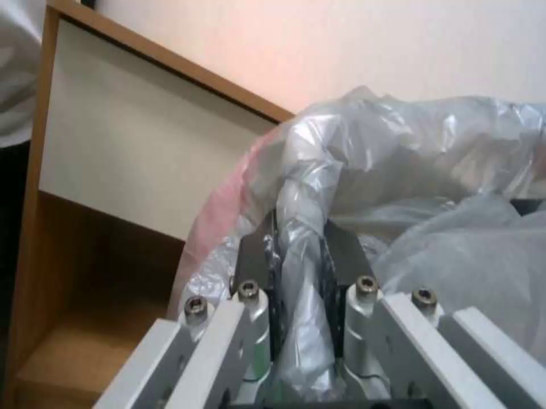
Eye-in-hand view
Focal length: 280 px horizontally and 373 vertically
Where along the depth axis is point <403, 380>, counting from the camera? About 3.0 inches from the camera.
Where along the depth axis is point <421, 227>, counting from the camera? About 6.6 inches from the camera.
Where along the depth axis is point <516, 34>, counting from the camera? About 25.3 inches from the camera.
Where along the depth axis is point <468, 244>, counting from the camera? About 6.4 inches from the camera.
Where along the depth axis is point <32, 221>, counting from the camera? About 13.0 inches from the camera.
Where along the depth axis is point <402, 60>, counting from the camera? About 26.1 inches from the camera.
